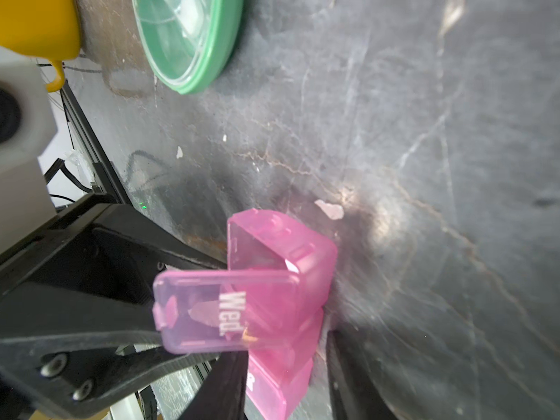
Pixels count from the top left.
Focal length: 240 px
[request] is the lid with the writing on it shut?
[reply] no, it's flipped open
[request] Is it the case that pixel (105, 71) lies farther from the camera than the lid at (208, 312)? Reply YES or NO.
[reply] YES
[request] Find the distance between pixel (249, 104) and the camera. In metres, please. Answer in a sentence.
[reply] I'd estimate 0.097m.
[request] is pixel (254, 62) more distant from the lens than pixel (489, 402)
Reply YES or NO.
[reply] YES
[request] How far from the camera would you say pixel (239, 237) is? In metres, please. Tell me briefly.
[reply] 0.089m or so.
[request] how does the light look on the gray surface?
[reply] it's fairly soft and dim, with a brighter shiny patch where light reflects.
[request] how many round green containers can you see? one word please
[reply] one
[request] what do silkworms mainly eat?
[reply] mulberry leaves
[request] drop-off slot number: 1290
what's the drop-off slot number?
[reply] the drop-off slot number is 1290.
